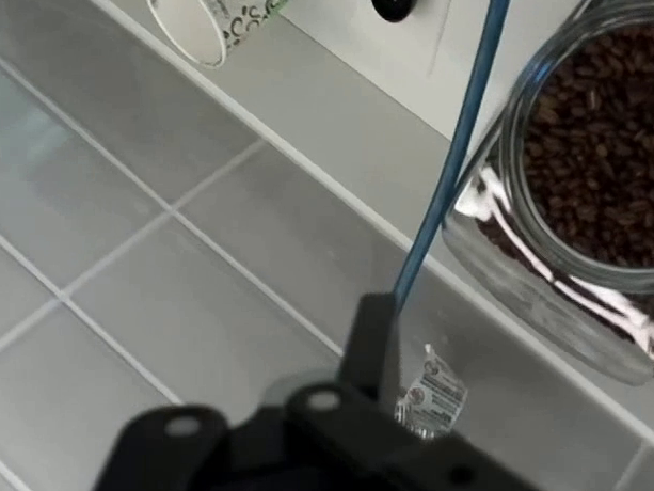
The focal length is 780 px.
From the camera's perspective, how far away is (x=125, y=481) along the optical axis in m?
0.103

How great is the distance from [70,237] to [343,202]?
20.9cm

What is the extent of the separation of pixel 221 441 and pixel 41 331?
1.717 ft

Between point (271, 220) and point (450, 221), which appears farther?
point (271, 220)

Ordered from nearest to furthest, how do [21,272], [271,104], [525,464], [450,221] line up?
[450,221] < [525,464] < [21,272] < [271,104]

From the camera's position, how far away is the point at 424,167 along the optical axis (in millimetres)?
667

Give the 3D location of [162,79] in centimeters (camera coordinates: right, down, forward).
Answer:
(-14.0, -14.5, 71.8)

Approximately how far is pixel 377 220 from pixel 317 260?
60 millimetres

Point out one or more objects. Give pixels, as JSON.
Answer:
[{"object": "tilted glass jar", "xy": [567, 316]}, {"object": "blue cable", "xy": [474, 92]}]

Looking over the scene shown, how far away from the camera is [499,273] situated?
37.8 centimetres

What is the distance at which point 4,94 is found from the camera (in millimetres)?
703

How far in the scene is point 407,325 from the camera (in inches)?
23.83

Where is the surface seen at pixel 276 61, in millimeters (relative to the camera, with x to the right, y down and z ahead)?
(-43, -165, 718)

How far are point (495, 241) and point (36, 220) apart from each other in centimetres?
41.1

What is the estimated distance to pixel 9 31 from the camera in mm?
738

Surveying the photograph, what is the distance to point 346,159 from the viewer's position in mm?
669

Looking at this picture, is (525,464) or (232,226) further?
(232,226)

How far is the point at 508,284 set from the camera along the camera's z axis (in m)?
0.384
